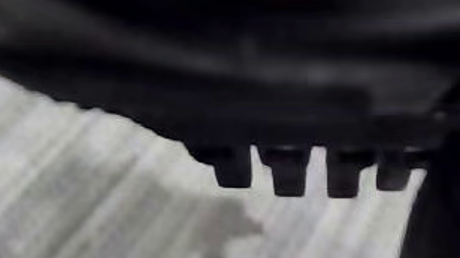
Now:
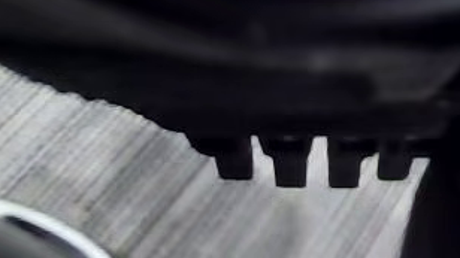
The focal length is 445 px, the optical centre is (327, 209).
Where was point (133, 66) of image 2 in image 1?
on the gripper
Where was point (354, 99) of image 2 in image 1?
on the gripper
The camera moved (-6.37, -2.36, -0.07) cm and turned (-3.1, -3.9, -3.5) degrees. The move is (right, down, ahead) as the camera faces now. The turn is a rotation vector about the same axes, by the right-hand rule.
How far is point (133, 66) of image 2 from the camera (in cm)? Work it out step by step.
In image 1: it moves with the camera, so can't triangulate
Depth ~ 5.0 cm
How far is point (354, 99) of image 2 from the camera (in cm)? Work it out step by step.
In image 1: it moves with the camera, so can't triangulate
Depth ~ 5.3 cm
